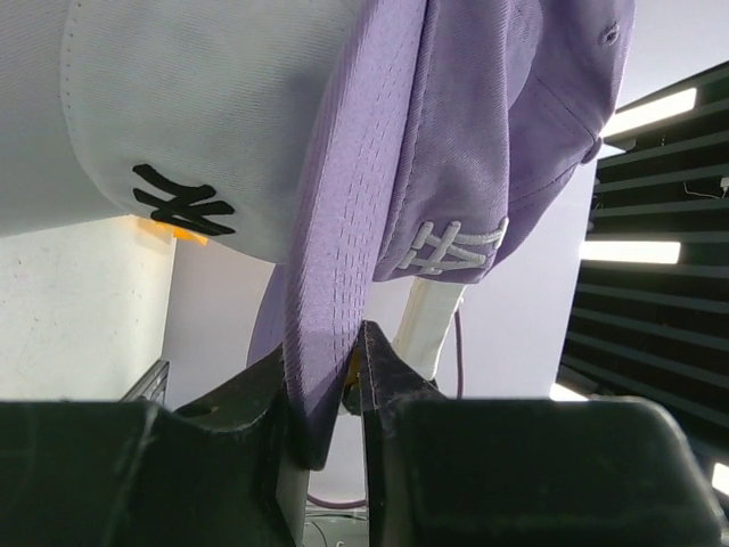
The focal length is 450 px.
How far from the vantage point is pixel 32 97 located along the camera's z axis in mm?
127

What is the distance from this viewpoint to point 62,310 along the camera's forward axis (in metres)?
0.383

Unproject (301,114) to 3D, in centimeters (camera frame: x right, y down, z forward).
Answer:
(-1.7, -5.0, 13.6)

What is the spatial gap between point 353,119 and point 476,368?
3.473ft

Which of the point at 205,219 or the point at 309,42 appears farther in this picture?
the point at 205,219

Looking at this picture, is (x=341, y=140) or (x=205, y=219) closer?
(x=341, y=140)

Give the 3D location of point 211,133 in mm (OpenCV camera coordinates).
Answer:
(-45, -44, 137)

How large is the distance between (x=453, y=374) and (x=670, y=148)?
2022 mm

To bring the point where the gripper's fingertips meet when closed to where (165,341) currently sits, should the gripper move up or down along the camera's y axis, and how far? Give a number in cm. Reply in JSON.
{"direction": "down", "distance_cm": 11.6}

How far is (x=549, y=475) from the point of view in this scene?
0.030 metres

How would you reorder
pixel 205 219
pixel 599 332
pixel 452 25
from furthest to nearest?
pixel 599 332 > pixel 205 219 > pixel 452 25

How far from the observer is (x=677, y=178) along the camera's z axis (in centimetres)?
218.6

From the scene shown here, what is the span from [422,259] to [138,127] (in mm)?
101

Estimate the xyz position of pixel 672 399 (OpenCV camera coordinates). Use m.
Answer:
(1.439, 0.552, 2.009)

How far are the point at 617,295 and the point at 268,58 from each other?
2.730 meters

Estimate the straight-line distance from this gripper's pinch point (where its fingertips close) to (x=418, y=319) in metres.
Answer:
0.421

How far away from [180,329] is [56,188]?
83.7 cm

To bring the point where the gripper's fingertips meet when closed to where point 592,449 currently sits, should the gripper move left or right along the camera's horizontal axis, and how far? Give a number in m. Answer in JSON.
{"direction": "right", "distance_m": 0.022}

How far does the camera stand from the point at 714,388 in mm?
1836

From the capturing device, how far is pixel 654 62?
911 millimetres

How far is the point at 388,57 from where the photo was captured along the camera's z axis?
9.7 centimetres

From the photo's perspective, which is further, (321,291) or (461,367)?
(461,367)

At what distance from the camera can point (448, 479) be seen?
0.099ft

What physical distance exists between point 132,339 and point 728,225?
232.7 cm

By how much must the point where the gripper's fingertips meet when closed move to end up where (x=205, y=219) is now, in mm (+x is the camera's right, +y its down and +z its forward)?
(-53, -39, 23)

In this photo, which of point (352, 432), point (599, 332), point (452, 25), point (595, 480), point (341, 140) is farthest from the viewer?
point (599, 332)

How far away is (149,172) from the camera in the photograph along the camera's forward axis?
152 mm
